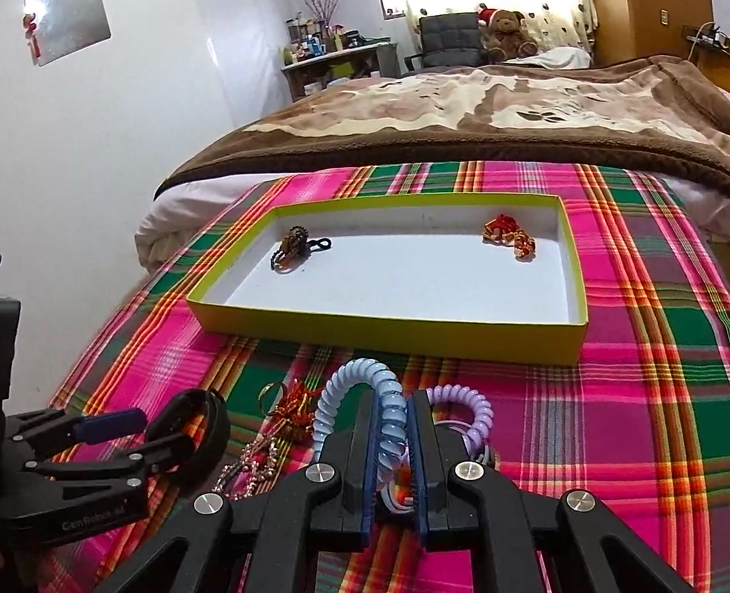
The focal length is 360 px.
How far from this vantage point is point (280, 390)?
0.707 ft

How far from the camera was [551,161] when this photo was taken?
46.7 cm

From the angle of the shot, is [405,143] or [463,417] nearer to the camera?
[463,417]

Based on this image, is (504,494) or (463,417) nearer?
(504,494)

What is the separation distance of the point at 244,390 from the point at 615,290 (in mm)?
260

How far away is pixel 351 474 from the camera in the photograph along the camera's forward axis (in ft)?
0.248

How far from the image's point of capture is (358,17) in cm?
210.0

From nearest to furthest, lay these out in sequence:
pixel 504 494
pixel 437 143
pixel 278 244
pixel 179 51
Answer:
pixel 504 494 < pixel 278 244 < pixel 437 143 < pixel 179 51

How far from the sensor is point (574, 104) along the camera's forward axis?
83.8 centimetres

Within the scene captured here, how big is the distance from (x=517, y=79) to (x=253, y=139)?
1.163 m

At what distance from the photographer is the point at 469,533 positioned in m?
0.059

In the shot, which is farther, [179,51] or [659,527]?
[179,51]

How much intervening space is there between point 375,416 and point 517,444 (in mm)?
92

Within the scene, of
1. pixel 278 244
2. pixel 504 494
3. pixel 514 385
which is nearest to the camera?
pixel 504 494

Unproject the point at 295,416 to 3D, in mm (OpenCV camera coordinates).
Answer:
(-37, 62, 179)

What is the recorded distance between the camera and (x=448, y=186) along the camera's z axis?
37.5cm

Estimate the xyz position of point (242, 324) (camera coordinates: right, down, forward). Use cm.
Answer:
(-8.7, 1.9, 24.7)

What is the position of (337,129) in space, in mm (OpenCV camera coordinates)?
(-75, -423, 847)

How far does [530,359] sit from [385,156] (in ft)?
1.576

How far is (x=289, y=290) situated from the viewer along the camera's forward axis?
291mm

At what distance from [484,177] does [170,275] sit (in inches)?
14.65

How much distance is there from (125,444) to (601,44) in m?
2.755

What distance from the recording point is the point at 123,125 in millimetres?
1175
